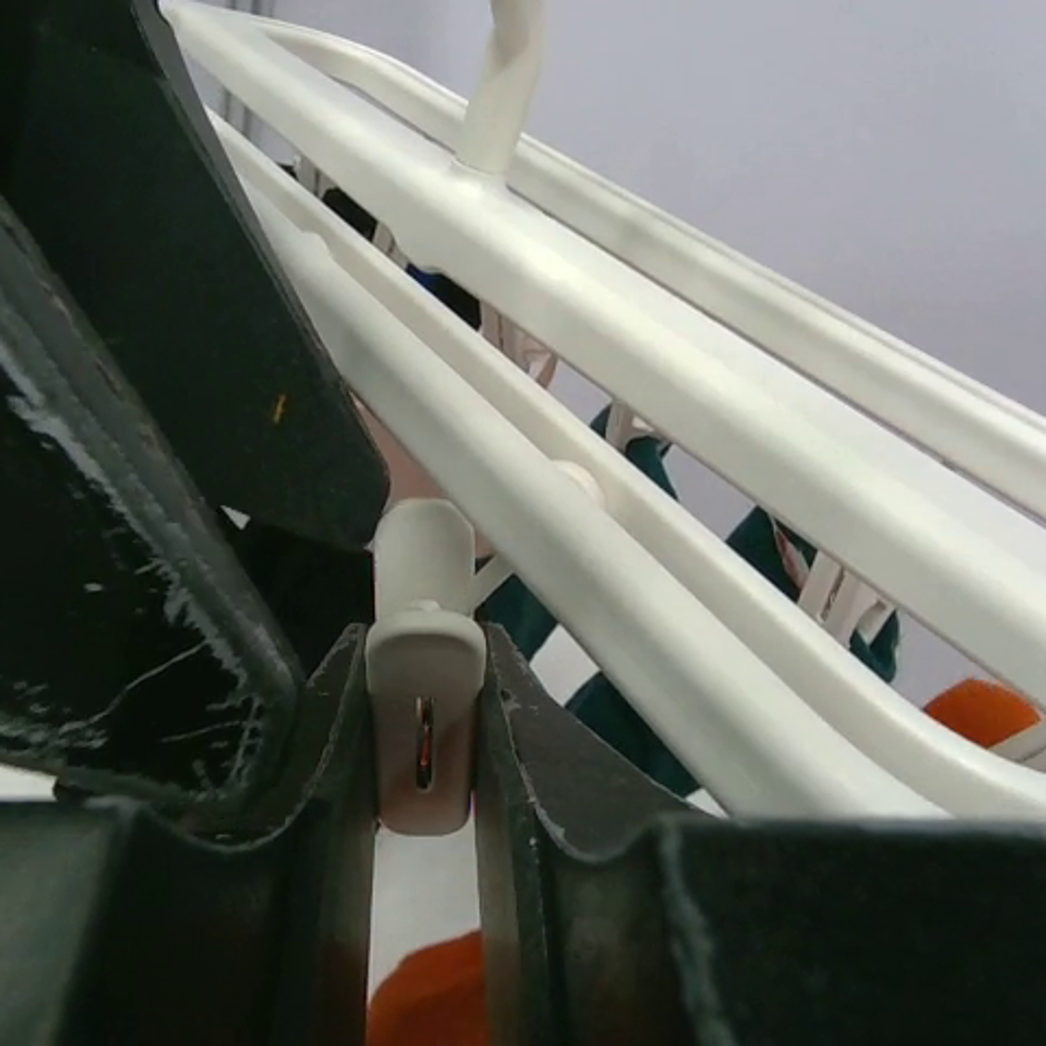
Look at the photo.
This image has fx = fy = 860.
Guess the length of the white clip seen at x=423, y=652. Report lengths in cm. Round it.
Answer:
About 5 cm
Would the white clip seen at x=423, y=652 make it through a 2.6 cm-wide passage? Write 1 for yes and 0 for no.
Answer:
1
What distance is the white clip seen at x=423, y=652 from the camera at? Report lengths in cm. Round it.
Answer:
About 11 cm
